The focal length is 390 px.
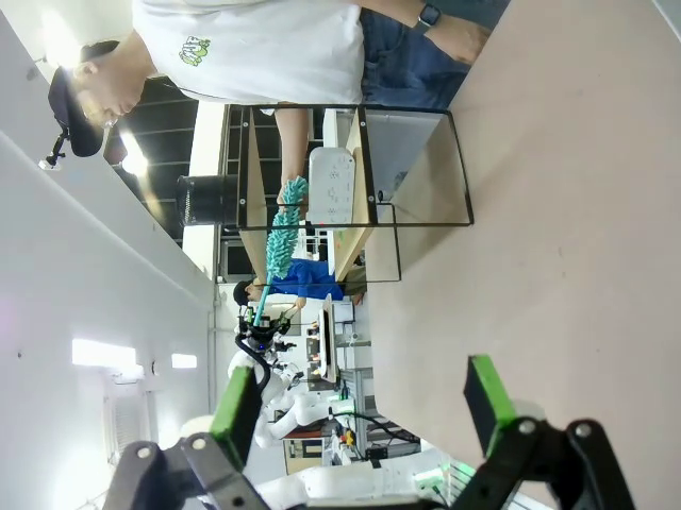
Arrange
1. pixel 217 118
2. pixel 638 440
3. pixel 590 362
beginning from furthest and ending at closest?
pixel 217 118 > pixel 590 362 > pixel 638 440

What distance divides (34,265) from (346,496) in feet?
6.636

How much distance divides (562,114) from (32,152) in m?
2.403

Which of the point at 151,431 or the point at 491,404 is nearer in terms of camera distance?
the point at 491,404

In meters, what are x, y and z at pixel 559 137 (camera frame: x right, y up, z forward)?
(0.223, 0.129, 0.335)

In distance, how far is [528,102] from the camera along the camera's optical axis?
1.243 feet

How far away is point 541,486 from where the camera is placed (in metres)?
0.346

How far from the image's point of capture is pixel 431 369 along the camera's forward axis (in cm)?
72.9

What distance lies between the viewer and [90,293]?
2.328 m

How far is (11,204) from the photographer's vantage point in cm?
146.8

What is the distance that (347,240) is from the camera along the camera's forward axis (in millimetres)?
715

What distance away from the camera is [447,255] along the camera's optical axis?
647 millimetres

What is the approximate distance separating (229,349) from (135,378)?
2469mm

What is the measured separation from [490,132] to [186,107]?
6.358 metres

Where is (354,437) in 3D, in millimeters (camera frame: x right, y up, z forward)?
(88, -1148, 2349)

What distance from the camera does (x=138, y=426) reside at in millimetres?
2805

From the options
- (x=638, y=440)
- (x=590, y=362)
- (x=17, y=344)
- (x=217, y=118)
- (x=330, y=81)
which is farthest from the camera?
(x=217, y=118)

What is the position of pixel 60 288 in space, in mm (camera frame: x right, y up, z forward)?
(-1763, -159, 1945)

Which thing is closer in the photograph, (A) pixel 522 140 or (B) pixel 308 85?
(A) pixel 522 140

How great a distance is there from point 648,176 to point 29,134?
2487 mm

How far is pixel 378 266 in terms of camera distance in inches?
45.54

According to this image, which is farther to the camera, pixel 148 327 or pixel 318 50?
pixel 148 327

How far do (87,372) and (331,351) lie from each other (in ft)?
5.635
